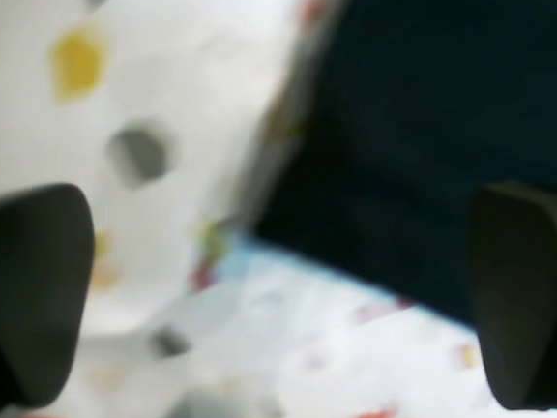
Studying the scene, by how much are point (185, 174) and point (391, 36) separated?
5.9 cm

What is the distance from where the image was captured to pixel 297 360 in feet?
0.460

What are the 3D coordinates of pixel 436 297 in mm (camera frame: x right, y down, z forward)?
(47, 26, 153)

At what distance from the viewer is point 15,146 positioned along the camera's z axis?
109mm

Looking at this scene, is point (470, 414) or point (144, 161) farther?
point (470, 414)

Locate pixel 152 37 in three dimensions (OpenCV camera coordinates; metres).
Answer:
(-0.027, -0.037, 0.119)

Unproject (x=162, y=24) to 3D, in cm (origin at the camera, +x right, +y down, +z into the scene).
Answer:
(-2.5, -4.0, 11.9)

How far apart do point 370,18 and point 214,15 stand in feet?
0.133

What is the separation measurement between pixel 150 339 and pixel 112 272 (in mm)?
18

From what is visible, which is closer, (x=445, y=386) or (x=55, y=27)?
(x=55, y=27)

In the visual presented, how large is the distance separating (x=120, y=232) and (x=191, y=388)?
4.2 cm

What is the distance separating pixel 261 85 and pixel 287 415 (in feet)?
0.284

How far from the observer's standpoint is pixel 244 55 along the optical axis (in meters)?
0.128

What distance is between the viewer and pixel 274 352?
13.7 centimetres

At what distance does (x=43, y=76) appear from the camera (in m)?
0.110

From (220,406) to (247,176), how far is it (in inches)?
2.30

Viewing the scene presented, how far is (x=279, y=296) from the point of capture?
0.450 feet

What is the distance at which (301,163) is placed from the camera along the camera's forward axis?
0.137 m

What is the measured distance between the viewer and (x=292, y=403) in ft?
0.459

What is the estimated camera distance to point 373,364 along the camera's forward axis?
15.2 cm

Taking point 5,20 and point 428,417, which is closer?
point 5,20
